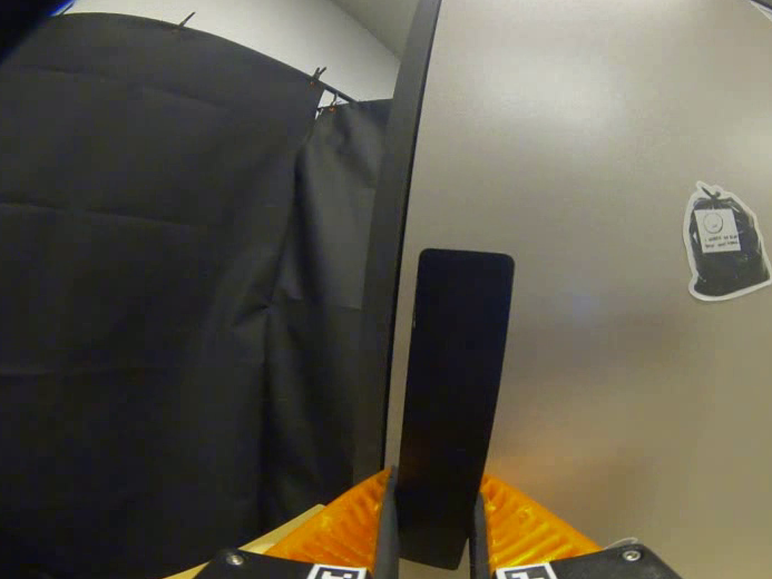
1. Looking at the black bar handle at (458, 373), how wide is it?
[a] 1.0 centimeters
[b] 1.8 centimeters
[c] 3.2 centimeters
[c] 3.2 centimeters
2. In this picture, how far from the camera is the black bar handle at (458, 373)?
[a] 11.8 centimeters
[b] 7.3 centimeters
[a] 11.8 centimeters
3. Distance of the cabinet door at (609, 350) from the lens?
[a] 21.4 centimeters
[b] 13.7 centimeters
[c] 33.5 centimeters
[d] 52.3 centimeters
[b] 13.7 centimeters
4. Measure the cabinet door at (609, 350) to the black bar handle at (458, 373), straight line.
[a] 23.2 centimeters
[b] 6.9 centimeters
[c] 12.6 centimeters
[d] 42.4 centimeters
[b] 6.9 centimeters
